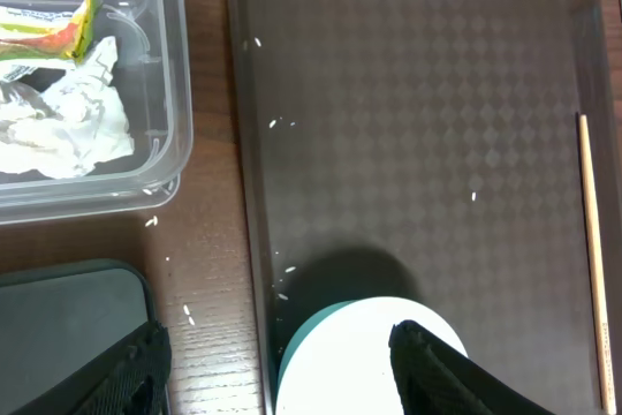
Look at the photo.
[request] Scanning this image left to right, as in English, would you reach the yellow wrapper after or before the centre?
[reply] Before.
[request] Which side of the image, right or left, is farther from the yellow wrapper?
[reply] Right.
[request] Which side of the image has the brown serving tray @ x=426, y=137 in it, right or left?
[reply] Right.
